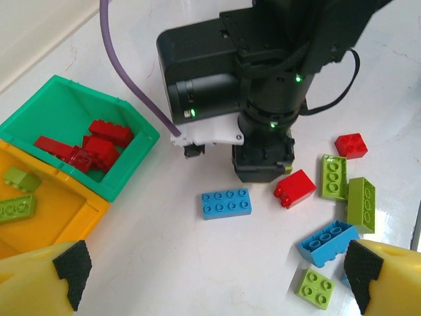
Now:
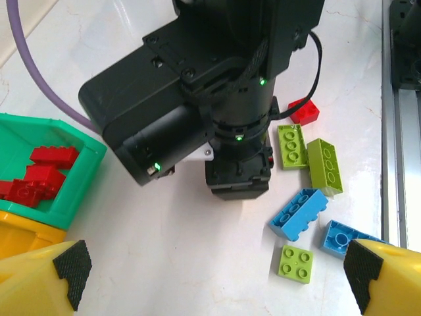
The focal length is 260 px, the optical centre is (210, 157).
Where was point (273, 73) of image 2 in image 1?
moved
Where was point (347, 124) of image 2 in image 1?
[391, 169]
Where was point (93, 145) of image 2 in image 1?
[148, 130]
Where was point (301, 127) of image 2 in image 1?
[346, 161]
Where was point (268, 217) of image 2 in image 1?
[297, 237]
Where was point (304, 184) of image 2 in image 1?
[338, 216]
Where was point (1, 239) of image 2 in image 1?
[49, 195]
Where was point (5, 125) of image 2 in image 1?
[74, 93]
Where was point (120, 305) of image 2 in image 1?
[145, 283]
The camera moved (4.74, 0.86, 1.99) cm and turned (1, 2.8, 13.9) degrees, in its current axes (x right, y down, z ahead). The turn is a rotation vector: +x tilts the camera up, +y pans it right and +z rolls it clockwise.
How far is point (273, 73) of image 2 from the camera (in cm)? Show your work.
Same point in image 1: it moved, so can't triangulate
Depth ≈ 14.6 cm
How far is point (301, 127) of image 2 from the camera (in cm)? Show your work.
Same point in image 1: (346, 161)
Lens distortion: small
Corrected for the turn = (346, 161) rotated by (-1, -2.8, -13.9) degrees = (328, 135)
Shift in x = 328 - 301 = 27 px
Pixels from centre = 328 - 210 = 118 px
Depth = (focal length * move right - pixels from centre * move ahead) / shift = (260 * 4.74 - 118 * 1.99) / 27 = (1232.4 - 234.82) / 27 = 997.58 / 27 = 36.9 cm
